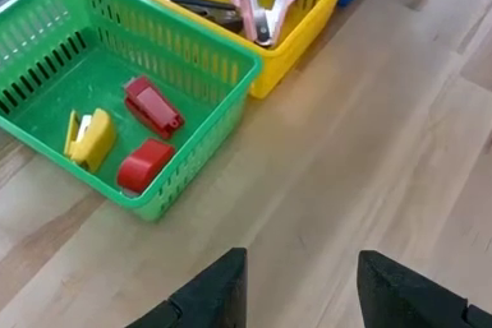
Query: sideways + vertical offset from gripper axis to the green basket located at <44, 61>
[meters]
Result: left by 0.159 / up by 0.051
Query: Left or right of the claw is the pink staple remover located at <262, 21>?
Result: left
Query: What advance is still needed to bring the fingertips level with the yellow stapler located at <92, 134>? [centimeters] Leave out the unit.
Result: 15.0
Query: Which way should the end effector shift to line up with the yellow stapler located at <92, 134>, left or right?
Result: left
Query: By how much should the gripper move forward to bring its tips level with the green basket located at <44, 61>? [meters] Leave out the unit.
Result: 0.191
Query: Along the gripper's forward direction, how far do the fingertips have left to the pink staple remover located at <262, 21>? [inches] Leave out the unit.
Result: 8.7
